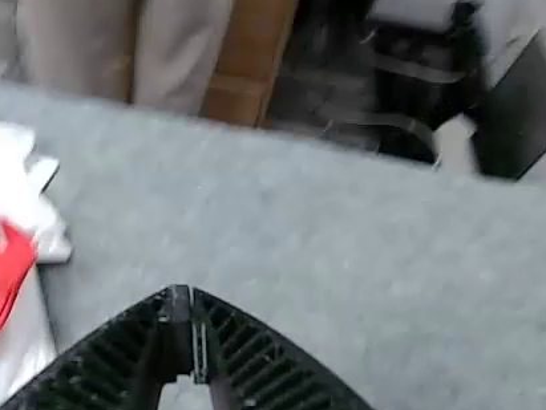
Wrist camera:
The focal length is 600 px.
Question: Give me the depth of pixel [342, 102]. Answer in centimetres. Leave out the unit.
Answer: 154.0

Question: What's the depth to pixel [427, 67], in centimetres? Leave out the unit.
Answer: 146.7

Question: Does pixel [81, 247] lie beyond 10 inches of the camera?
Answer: yes

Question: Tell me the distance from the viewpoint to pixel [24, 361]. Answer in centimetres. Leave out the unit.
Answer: 35.7

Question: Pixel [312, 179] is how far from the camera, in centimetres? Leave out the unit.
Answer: 51.8

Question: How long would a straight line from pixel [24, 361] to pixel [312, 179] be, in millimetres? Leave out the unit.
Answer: 271

